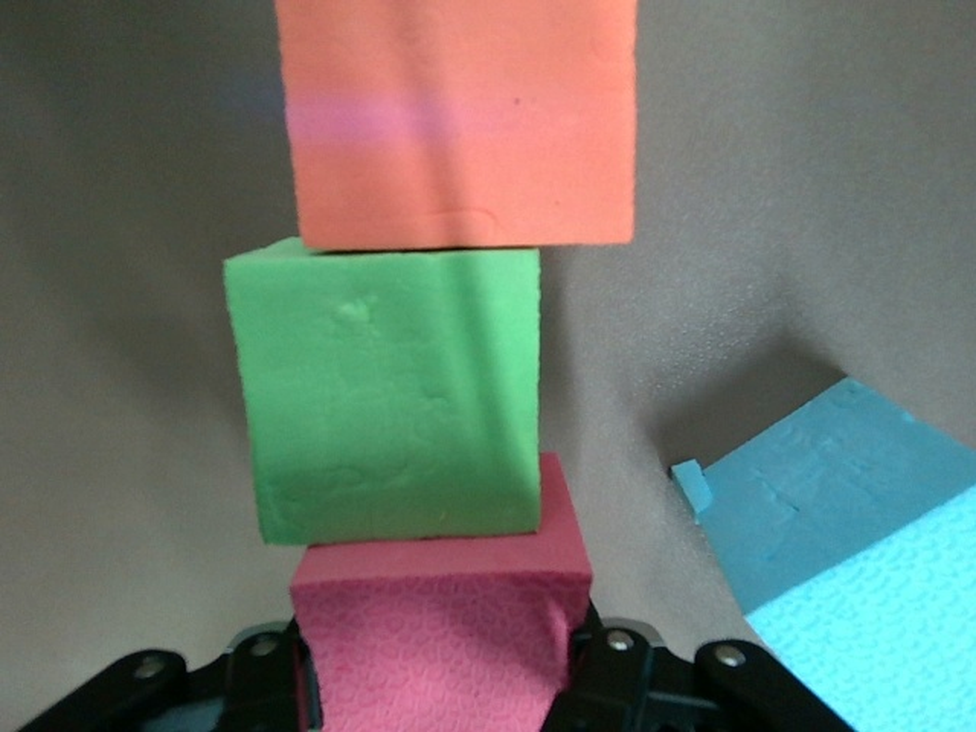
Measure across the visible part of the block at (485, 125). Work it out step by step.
Actual size ≈ 5.9 cm
Edges: (287, 125), (635, 125)
Apparent size = 635 - 287 = 348 px
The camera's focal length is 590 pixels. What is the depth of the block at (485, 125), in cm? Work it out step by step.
Distance from the camera = focal length * actual size / apparent size = 590 * 5.9 / 348 = 10.0 cm
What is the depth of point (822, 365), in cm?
17.1
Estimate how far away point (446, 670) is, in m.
0.118
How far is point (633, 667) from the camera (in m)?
0.106
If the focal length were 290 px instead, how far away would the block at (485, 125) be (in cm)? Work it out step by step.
Distance from the camera = focal length * actual size / apparent size = 290 * 5.9 / 348 = 4.9 cm
